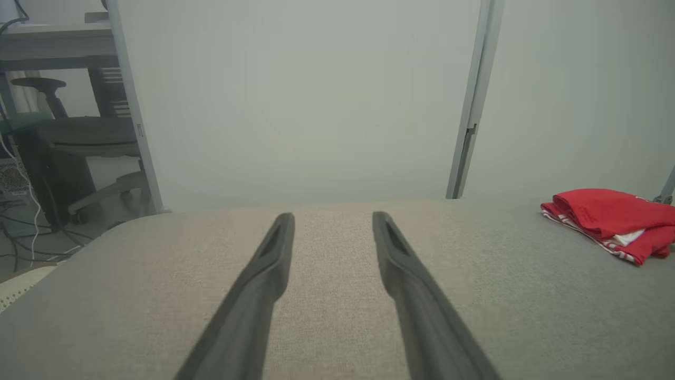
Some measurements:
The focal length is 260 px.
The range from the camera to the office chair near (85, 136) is 906mm.
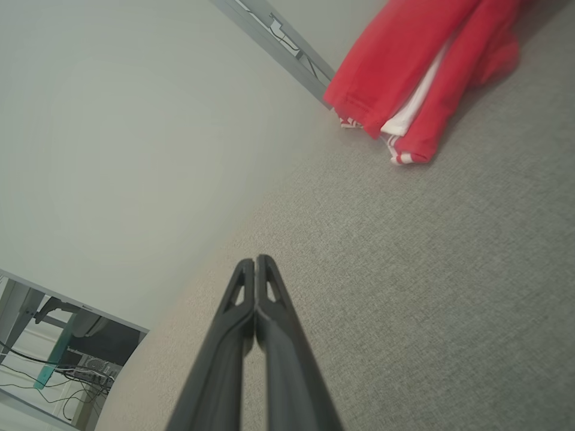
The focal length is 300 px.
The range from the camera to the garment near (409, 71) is 256mm.
